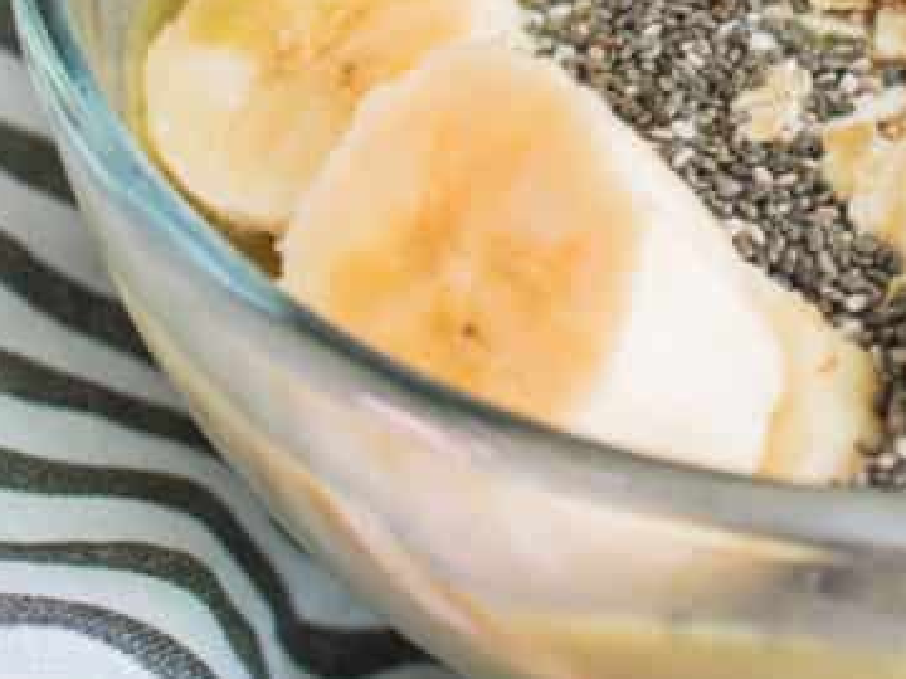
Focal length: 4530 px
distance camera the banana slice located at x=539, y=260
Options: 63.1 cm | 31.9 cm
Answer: 31.9 cm
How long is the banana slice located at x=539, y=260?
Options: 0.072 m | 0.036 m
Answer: 0.036 m
